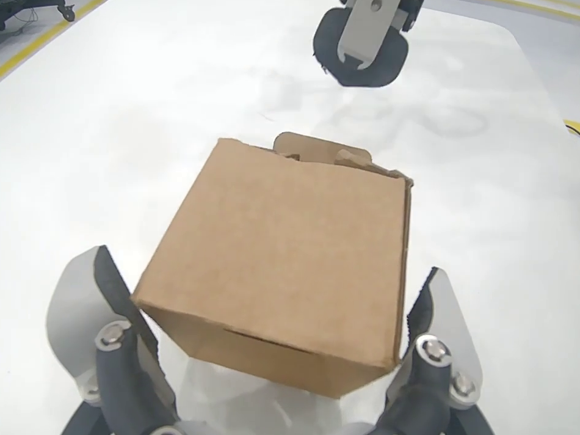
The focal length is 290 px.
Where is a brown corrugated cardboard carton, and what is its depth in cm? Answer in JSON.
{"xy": [276, 271], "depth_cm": 9.4}
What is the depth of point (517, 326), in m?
0.169
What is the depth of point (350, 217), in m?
0.109
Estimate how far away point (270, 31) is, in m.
0.352
